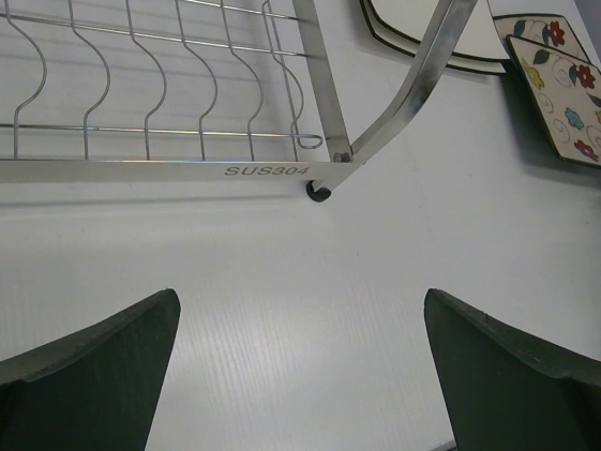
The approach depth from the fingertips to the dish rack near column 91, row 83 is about 23cm.
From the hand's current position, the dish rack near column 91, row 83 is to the left.
